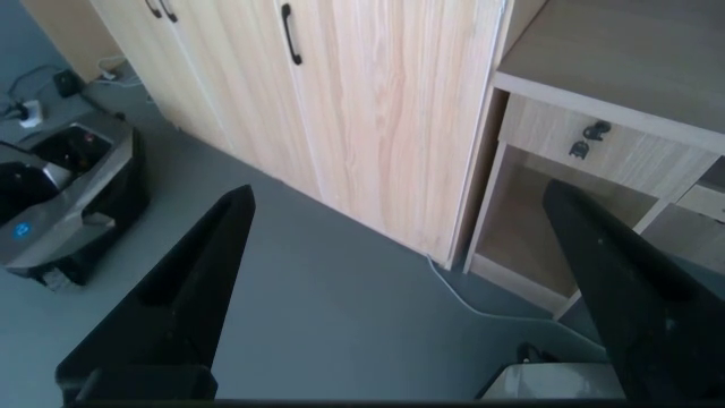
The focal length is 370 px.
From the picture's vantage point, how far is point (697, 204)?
50.1 cm

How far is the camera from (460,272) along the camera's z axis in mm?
983

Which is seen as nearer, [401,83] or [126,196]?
[401,83]

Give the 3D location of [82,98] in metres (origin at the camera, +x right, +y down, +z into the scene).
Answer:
(-1.067, -0.436, 1.449)

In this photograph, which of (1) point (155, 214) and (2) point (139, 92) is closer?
(1) point (155, 214)

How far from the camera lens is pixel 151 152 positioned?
1.311 metres

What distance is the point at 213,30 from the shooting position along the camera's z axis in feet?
2.559

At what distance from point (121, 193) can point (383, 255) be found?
29.17 inches

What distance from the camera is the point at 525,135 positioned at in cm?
56.6

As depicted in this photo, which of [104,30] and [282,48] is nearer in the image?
[282,48]

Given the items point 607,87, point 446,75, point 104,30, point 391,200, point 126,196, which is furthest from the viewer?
point 104,30

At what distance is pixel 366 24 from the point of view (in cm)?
56.7

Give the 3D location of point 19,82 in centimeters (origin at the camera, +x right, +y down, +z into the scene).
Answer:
(-136.9, -52.2, 152.9)

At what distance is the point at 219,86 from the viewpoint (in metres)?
0.926

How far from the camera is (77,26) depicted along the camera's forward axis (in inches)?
54.41

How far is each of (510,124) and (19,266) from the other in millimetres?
1068

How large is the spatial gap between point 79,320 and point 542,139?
113.7 centimetres

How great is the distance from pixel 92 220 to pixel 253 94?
1.734ft

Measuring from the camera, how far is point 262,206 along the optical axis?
1147mm

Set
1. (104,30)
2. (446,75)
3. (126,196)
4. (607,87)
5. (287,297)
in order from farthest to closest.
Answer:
(104,30) > (126,196) > (287,297) > (446,75) > (607,87)

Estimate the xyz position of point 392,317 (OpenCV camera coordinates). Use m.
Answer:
(0.081, 0.262, 0.922)

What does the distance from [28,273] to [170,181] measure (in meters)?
0.443

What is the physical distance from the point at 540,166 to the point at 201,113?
953 millimetres
